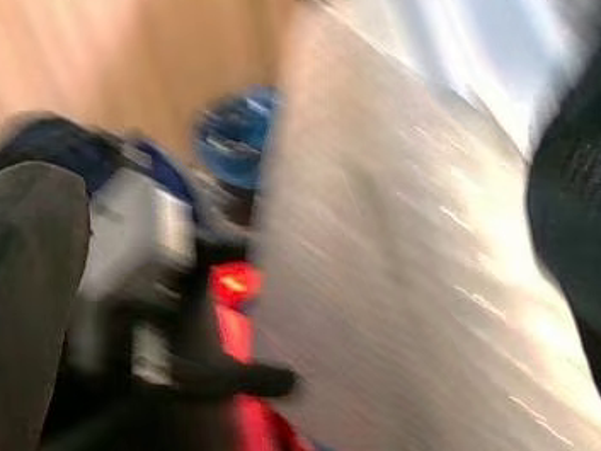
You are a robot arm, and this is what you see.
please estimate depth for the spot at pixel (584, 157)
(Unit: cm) Roughly 7.2 centimetres
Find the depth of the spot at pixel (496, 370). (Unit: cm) Roughly 19.0 centimetres
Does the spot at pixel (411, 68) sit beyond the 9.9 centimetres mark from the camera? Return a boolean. True
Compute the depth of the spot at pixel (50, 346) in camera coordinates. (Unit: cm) Roughly 7.7 centimetres
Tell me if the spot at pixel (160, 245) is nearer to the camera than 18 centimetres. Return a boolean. False
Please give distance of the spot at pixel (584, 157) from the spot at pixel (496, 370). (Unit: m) Roughly 0.128 metres
